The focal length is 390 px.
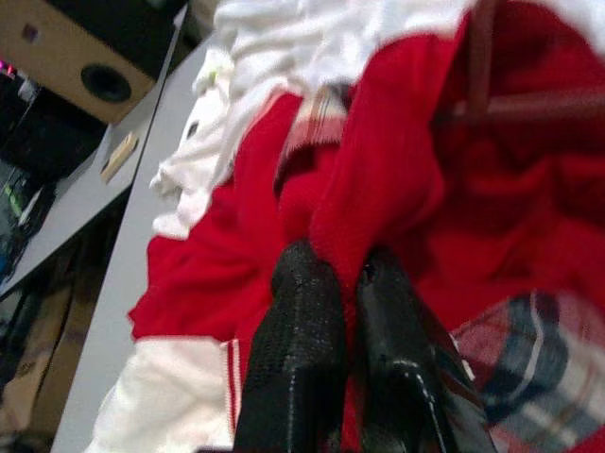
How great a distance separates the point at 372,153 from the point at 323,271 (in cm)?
2.8

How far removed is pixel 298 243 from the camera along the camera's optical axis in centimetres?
8.1

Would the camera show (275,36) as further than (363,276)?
Yes

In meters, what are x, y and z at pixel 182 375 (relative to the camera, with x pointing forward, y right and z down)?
(0.271, -0.087, 0.103)

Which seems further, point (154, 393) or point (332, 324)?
point (154, 393)

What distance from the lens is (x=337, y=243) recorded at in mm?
74

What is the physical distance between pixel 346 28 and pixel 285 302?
27.1 cm

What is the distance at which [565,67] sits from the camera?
12.7 centimetres

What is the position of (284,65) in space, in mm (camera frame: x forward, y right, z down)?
(301, -18, -128)

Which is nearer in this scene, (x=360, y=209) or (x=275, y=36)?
(x=360, y=209)

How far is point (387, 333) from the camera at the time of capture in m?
0.062

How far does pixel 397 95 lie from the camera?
10.5cm

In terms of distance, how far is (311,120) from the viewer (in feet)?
0.320

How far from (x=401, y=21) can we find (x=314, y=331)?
259 mm

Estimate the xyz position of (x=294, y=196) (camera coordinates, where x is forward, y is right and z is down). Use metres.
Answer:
(0.089, -0.003, -0.007)

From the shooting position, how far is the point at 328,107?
0.100 m

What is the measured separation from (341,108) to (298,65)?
213 mm

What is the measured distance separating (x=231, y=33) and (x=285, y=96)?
0.171 metres

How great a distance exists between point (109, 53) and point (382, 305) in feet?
3.242

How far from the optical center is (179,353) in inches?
10.86

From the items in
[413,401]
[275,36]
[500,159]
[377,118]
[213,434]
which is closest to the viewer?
[413,401]

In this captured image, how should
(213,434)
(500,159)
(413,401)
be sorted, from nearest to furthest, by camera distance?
(413,401), (500,159), (213,434)

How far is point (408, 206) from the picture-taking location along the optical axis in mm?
86
